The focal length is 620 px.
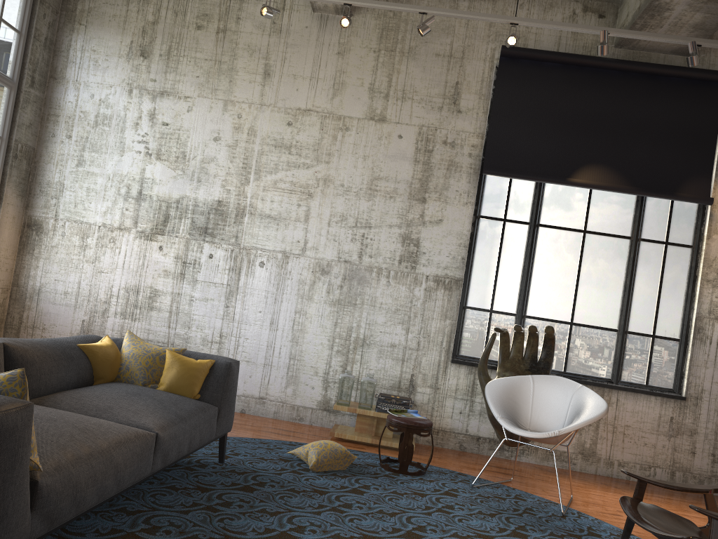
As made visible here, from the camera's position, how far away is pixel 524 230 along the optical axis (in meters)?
6.98

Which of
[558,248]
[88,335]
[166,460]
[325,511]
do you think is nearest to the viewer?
[166,460]

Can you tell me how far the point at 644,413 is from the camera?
21.9 feet

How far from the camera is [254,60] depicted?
7200 millimetres

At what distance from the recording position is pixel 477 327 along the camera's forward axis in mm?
6968

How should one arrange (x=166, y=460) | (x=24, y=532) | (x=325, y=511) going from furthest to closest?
(x=325, y=511)
(x=166, y=460)
(x=24, y=532)

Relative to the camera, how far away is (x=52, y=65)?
7383 millimetres

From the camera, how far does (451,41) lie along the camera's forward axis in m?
7.04

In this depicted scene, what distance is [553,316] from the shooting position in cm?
691

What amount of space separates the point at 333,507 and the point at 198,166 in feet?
14.7

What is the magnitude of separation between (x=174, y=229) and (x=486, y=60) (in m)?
4.04

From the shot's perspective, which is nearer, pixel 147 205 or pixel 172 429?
pixel 172 429

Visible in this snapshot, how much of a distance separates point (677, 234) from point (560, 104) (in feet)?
6.33

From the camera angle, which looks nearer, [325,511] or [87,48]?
[325,511]

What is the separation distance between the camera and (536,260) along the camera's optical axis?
6956 mm

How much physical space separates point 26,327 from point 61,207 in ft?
4.78

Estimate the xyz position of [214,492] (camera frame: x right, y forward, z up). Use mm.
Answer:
(-954, 4117, -1342)

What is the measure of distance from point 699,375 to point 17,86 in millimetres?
8110

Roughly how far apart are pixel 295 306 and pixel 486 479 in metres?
2.79

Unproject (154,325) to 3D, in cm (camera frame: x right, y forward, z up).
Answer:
(-235, 714, -42)

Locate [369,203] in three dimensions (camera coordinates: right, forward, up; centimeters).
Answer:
(12, 702, 98)

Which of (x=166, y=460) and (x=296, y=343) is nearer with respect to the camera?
(x=166, y=460)

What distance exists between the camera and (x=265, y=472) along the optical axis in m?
4.77
